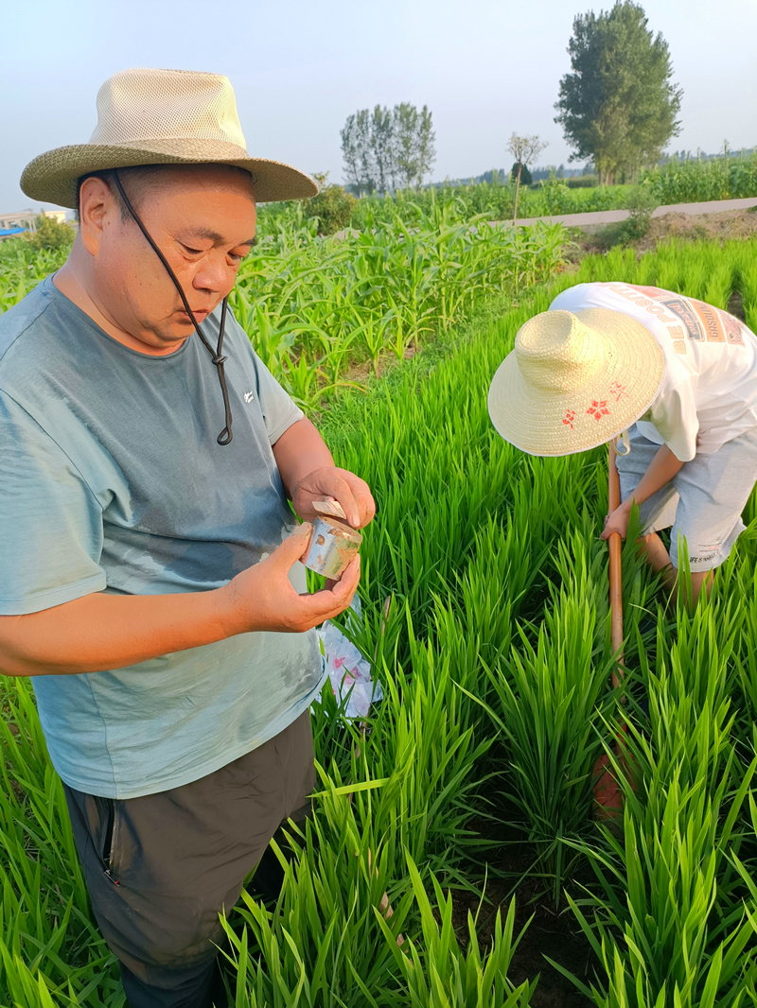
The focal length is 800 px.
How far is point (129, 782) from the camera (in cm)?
105.3
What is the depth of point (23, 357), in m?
0.895
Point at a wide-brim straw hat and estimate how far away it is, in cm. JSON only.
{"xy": [161, 136], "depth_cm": 90.5}
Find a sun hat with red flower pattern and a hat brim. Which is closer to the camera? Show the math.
Sun hat with red flower pattern: pixel (575, 381), depth ~ 164.4 cm
Hat brim: pixel (193, 151), depth ~ 89.6 cm
Compare the depths: 89.6 < 164.4
Answer: hat brim
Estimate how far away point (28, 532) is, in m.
0.860
